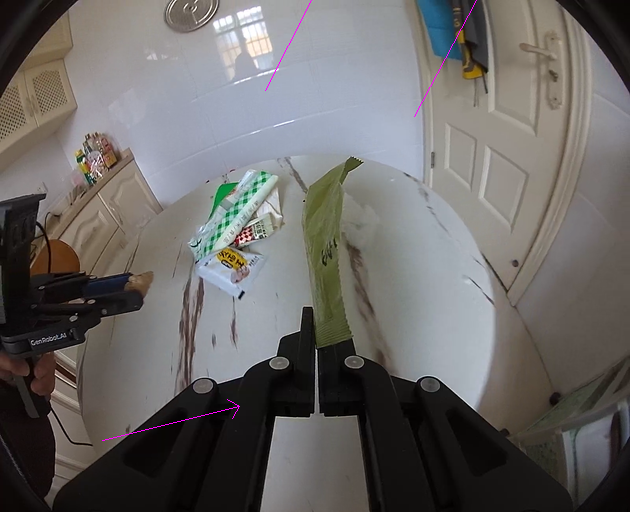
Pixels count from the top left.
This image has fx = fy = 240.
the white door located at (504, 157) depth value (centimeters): 65.4
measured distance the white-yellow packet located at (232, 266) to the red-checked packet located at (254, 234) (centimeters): 5.1
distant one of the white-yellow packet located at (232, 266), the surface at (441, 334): white-yellow packet located at (232, 266)
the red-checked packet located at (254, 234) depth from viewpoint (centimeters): 27.5
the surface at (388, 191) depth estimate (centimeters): 29.7
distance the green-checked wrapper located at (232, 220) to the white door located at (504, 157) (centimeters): 97.3
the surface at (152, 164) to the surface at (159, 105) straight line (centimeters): 35.9
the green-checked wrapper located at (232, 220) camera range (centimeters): 26.7
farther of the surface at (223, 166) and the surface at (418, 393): surface at (223, 166)
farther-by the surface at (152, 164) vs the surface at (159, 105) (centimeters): 21.2
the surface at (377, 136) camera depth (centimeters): 123.3
